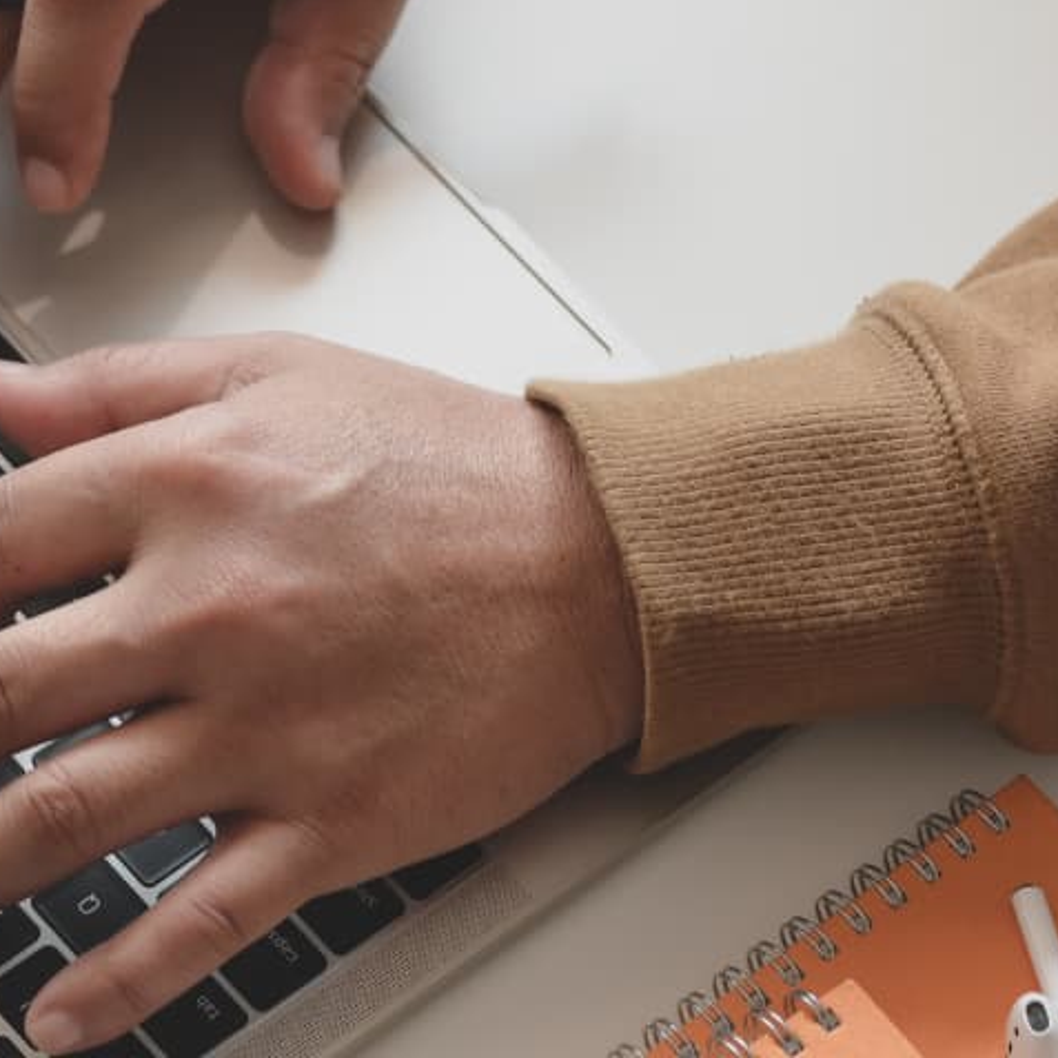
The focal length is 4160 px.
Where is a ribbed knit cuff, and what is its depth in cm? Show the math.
Position in the image: (795, 540)
Edge pixels: (540, 384), (990, 702)
Size in pixels = √((990 - 540)² + (702 - 384)²) = 551 px
True size ≈ 10.8 cm
Distance from the camera = focal length × true size / size in pixels = 4160 × 10.8 / 551 = 81.5 cm
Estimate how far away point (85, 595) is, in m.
0.825
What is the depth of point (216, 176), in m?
0.886
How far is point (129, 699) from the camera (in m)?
0.800
